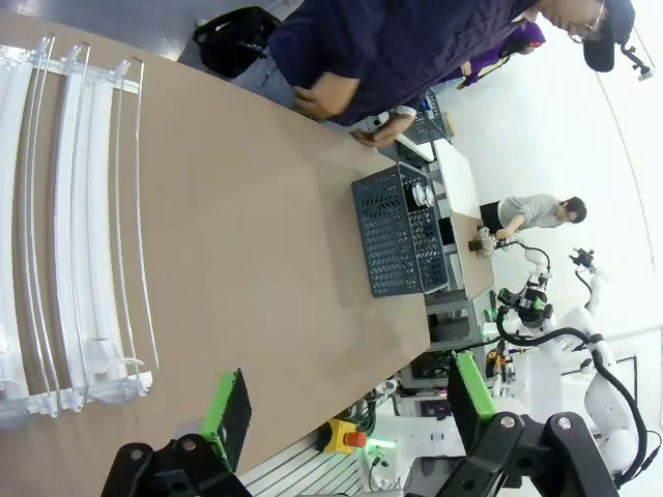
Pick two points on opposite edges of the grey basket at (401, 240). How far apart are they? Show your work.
True size ≈ 27.8 cm
Edges: (388, 169), (411, 293)
Size in pixels = √((411 - 388)² + (293 - 169)²) = 126 px
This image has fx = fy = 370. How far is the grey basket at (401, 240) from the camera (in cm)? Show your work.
Distance from the camera = focal length × true size / size in pixels = 370 × 27.8 / 126 = 81.6 cm
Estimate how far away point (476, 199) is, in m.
3.373
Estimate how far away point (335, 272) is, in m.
0.740
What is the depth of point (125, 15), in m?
1.237
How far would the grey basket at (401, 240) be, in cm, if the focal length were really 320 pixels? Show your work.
Distance from the camera = focal length × true size / size in pixels = 320 × 27.8 / 126 = 70.6 cm
